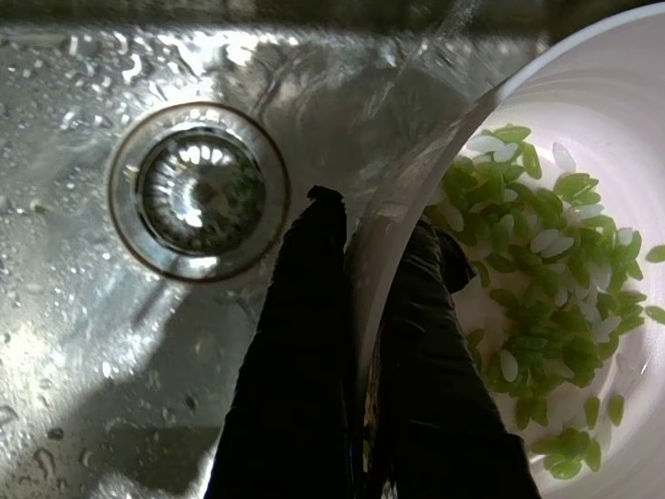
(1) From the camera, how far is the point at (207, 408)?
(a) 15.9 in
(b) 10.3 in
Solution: (a)
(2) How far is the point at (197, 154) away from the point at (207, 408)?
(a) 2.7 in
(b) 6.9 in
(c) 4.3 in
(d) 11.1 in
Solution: (b)
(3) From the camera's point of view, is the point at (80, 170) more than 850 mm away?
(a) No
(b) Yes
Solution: (a)
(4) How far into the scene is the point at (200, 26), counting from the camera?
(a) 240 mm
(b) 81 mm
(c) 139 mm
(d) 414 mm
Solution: (d)
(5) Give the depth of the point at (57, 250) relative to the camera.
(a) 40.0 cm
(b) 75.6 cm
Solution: (a)
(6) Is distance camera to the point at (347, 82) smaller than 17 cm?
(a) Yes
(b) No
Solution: (b)
